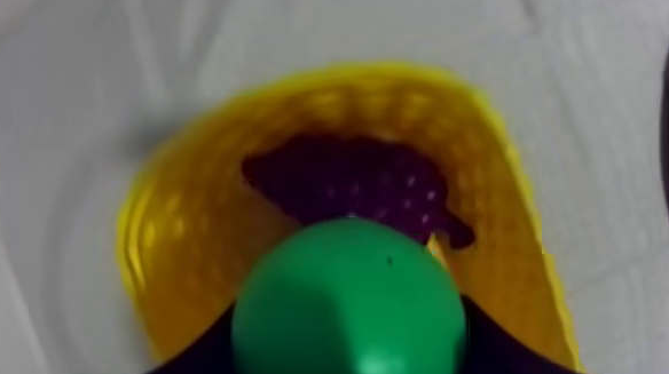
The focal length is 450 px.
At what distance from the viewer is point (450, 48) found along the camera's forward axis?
27.2cm

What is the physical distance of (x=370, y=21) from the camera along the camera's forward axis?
279 mm

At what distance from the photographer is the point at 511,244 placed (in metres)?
0.22

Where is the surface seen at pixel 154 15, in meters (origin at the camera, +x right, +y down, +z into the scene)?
(-0.141, -0.133, 0.306)

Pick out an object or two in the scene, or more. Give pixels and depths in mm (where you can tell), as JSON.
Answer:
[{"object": "pear", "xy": [348, 319]}, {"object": "basket", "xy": [173, 260], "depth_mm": 225}]

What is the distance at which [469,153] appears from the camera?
21.2 centimetres

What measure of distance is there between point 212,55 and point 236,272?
6.06 inches

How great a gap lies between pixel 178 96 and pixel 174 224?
122 millimetres

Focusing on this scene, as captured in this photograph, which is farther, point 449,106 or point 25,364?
point 25,364

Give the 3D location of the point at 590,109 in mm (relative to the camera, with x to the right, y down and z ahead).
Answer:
(174, -52, 261)

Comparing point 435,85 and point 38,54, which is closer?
point 435,85

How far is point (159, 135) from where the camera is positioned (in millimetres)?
311

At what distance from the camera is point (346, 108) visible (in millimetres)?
215

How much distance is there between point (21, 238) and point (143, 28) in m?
0.23

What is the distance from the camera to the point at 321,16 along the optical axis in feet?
0.94

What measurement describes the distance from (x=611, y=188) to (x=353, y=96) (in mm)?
197

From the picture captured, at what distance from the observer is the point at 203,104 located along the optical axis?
30.5cm

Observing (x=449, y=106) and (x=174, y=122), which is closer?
(x=449, y=106)
